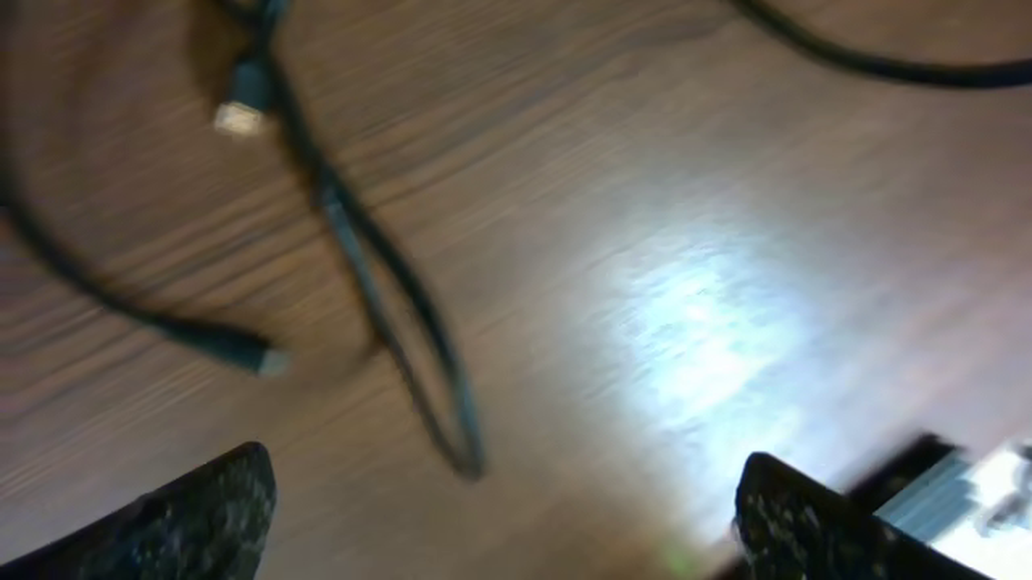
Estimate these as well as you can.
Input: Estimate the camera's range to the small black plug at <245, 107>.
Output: 19.9 cm
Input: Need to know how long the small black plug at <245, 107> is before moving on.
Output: 3.0 cm
